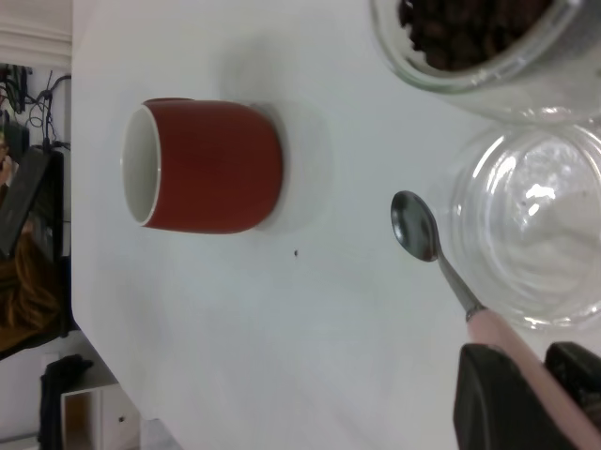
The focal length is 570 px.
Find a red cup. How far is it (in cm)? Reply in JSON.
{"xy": [208, 168], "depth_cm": 35.4}
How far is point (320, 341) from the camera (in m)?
0.360
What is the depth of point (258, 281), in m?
0.426
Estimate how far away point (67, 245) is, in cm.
144.2
